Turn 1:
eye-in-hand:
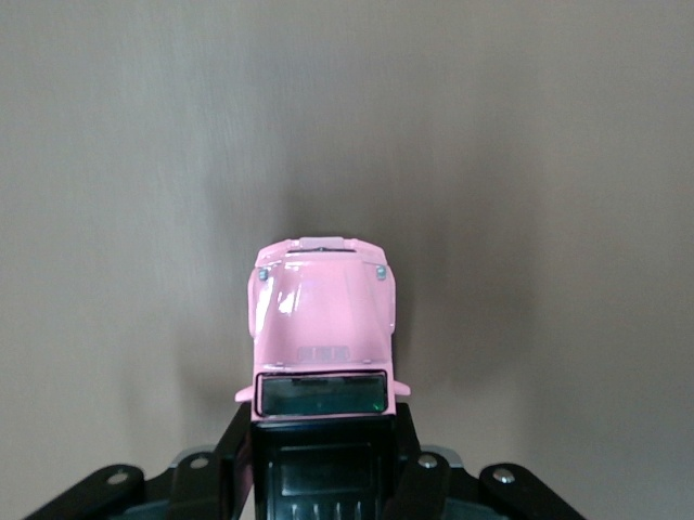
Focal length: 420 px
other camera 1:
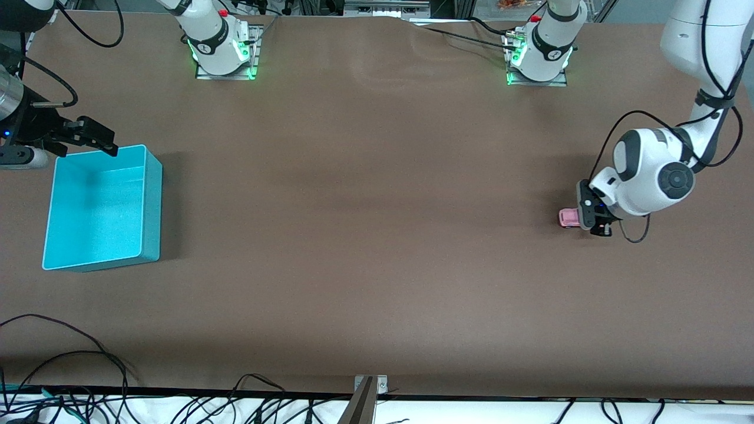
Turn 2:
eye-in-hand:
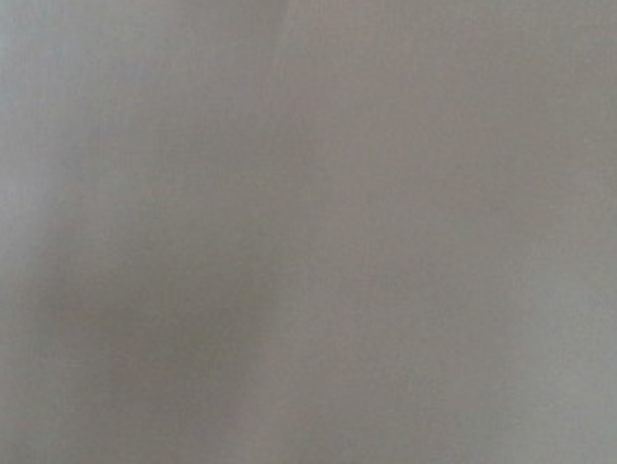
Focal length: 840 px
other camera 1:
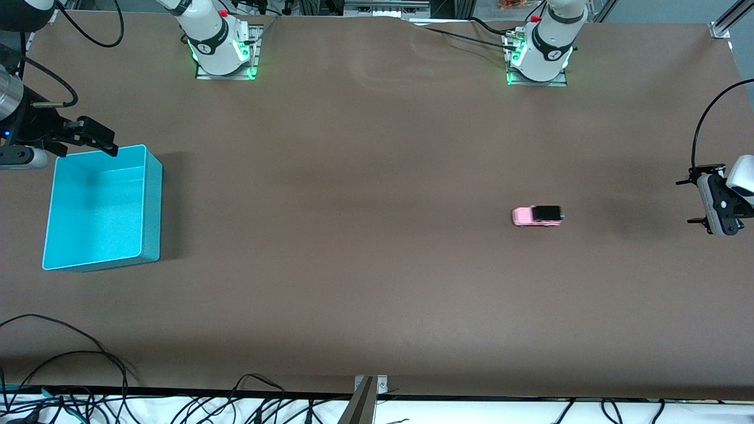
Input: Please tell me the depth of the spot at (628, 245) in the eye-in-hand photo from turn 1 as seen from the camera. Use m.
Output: 0.178 meters.
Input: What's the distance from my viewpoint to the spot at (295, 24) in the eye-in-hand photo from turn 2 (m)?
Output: 0.362 meters.
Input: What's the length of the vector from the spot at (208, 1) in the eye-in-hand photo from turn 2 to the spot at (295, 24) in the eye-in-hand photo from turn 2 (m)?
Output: 0.039 meters.
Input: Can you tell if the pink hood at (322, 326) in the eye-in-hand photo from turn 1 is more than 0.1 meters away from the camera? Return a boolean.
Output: True
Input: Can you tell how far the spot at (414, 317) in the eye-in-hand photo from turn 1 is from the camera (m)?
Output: 0.171 meters.
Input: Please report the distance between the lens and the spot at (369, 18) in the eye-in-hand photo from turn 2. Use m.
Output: 0.375 meters.
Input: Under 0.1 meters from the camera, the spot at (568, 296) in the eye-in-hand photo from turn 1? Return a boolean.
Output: False
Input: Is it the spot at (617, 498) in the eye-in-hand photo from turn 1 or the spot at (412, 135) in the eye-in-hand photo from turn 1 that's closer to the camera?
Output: The spot at (412, 135) in the eye-in-hand photo from turn 1.
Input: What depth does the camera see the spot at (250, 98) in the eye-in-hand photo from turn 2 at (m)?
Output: 0.357 meters.
